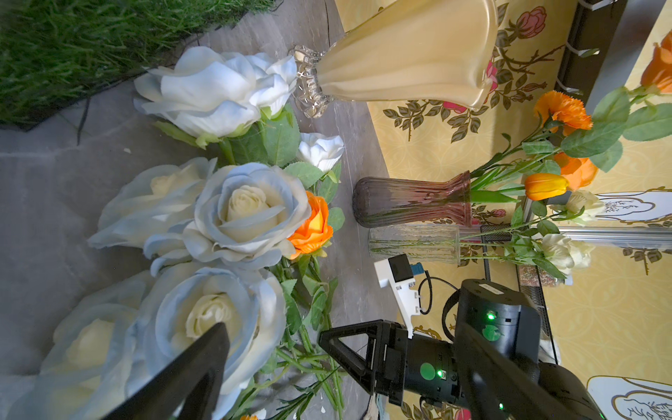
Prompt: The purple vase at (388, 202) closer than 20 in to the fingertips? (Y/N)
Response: Y.

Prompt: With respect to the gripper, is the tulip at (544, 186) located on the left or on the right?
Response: Right.

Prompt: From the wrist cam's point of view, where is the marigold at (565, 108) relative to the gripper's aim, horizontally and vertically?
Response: Right: 11.6 in, up: 2.1 in.

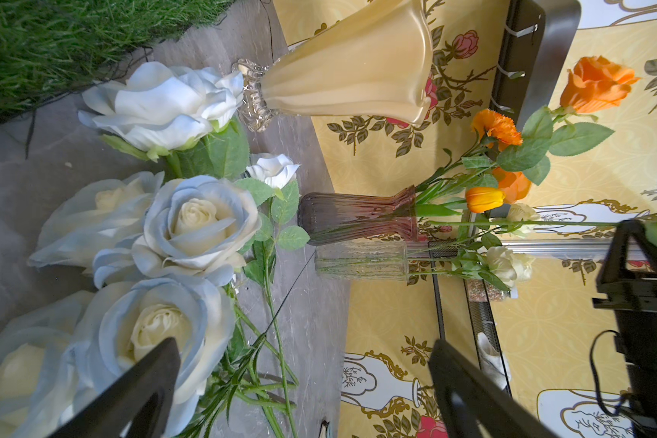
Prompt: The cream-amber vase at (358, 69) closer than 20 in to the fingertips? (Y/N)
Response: Y.

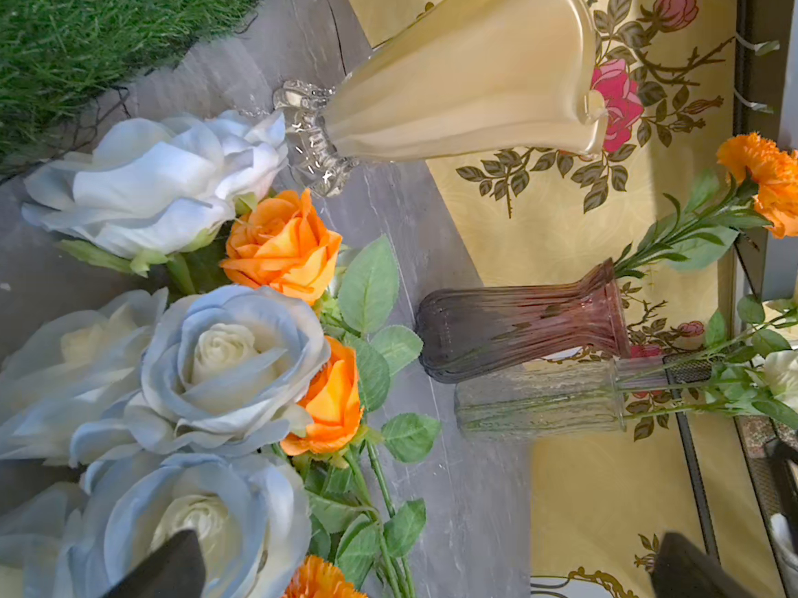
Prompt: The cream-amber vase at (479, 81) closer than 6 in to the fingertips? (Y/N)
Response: N.

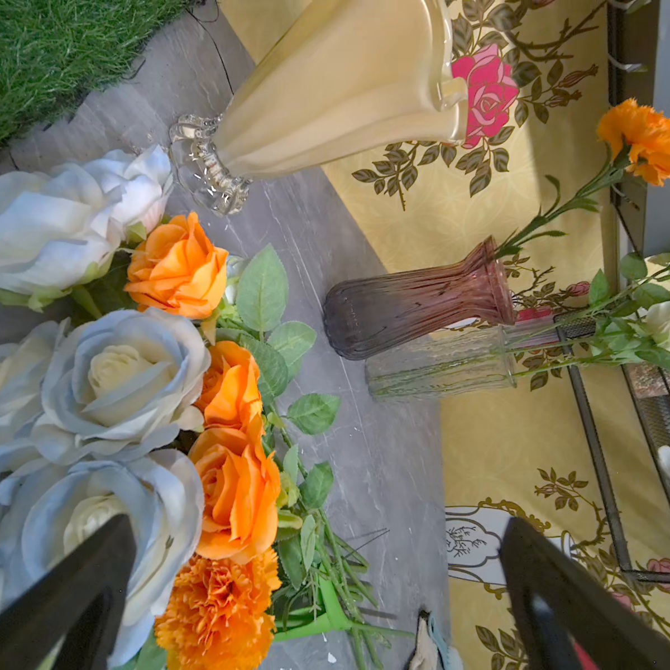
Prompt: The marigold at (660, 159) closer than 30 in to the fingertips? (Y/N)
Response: Y.

